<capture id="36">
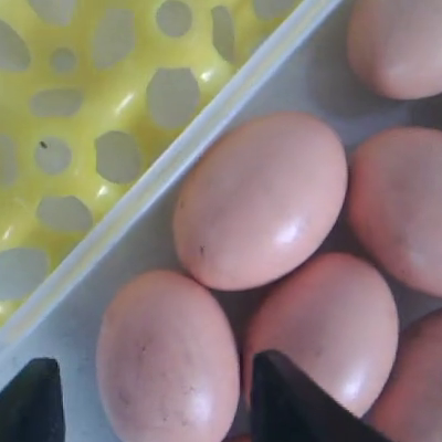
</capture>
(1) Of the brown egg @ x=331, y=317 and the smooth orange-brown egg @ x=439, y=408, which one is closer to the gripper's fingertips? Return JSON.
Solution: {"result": "brown egg"}
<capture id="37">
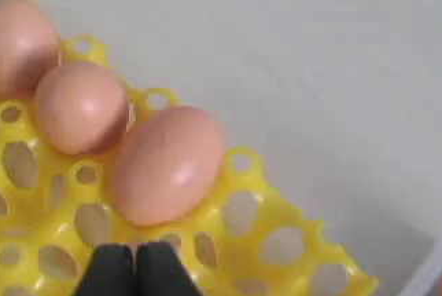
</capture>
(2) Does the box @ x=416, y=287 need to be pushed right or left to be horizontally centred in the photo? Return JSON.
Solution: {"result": "left"}
